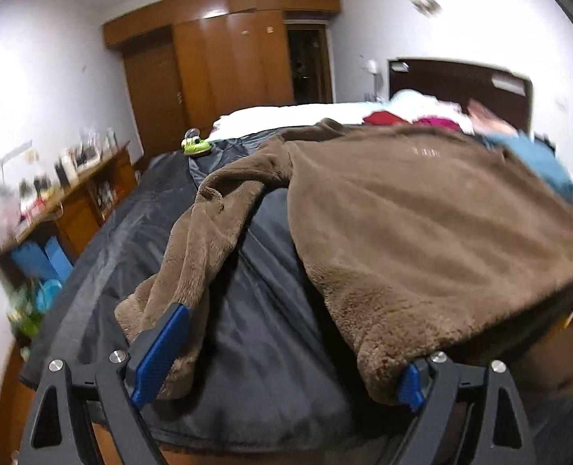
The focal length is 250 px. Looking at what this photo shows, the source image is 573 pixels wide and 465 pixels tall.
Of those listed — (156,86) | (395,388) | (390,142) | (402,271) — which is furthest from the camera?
(156,86)

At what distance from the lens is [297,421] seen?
0.377ft

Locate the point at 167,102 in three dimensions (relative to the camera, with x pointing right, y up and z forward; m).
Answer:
(-1.868, 2.106, 3.177)

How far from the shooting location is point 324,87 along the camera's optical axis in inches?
146.74

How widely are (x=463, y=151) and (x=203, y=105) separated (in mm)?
3376

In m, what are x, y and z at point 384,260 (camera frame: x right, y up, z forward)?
(0.084, -0.023, 0.197)

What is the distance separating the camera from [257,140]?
2.033 ft

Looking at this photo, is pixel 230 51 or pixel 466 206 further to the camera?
pixel 230 51

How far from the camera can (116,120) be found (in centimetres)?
256.5

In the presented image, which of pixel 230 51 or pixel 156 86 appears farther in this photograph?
pixel 156 86

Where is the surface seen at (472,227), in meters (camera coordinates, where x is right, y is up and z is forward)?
(0.205, 0.007, 0.211)

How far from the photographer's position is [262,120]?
1540 millimetres

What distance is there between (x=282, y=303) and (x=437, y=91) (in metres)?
2.41

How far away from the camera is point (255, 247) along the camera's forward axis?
0.25m

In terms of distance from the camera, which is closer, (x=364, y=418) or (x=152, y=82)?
(x=364, y=418)

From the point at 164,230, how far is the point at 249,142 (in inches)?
15.82

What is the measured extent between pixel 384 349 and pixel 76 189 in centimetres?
183.4

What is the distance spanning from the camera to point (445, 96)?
1.56 m

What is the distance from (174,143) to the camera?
3575 mm

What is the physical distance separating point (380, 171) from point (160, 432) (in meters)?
0.41

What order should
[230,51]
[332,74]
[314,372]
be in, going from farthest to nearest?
[332,74]
[230,51]
[314,372]

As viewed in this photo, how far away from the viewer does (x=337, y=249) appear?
0.19m

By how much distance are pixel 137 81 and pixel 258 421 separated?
4.42m
